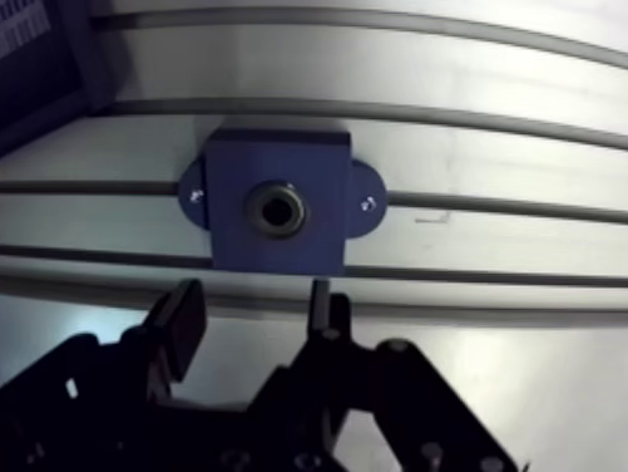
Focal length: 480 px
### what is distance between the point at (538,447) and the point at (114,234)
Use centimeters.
37.7 cm

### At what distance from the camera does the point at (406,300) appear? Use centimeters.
30.5 cm

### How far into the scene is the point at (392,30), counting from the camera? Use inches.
9.0 in

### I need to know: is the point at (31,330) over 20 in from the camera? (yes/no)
no

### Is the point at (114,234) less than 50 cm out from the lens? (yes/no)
yes

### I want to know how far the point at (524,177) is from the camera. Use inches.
10.3 in

